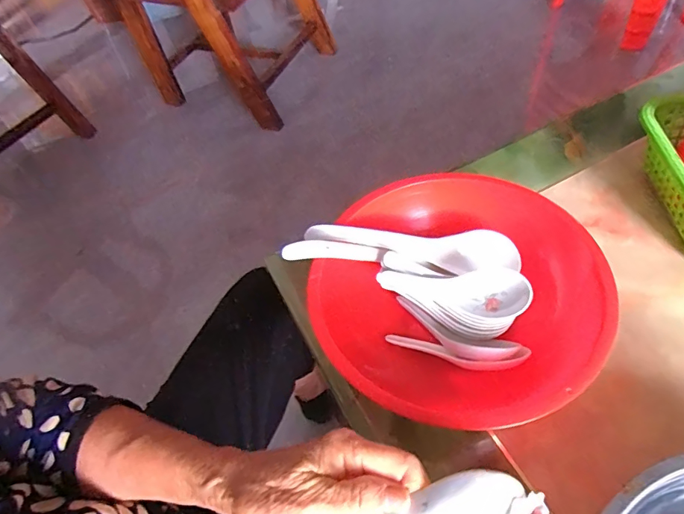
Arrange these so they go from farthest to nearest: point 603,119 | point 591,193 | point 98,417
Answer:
point 603,119 → point 591,193 → point 98,417

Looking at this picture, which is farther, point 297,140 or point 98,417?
point 297,140

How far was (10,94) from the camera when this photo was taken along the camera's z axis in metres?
2.140

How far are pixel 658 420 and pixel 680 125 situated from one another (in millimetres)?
352

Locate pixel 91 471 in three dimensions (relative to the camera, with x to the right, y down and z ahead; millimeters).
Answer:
(-163, 140, 303)

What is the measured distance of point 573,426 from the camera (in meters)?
0.347

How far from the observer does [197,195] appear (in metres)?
1.623

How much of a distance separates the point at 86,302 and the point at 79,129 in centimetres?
60.2

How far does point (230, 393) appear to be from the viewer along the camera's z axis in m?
0.511

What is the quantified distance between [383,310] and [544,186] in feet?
0.901

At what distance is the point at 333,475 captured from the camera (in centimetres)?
24.4

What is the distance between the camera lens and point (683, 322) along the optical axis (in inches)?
15.53

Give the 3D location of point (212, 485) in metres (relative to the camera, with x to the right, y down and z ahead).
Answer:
(-0.073, 0.131, 0.259)

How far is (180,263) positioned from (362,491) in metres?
1.561

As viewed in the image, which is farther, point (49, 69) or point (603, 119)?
point (49, 69)

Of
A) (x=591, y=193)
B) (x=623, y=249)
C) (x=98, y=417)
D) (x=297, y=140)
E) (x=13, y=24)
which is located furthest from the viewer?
(x=13, y=24)

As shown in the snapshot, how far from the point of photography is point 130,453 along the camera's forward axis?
0.960ft

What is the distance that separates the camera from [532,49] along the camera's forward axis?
5.938 feet

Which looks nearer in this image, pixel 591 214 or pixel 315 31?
pixel 591 214

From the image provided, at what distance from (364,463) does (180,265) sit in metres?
1.548

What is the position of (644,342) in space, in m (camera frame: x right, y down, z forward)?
(0.281, 0.079, 0.387)

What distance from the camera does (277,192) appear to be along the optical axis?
1581 mm

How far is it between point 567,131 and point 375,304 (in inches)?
14.86
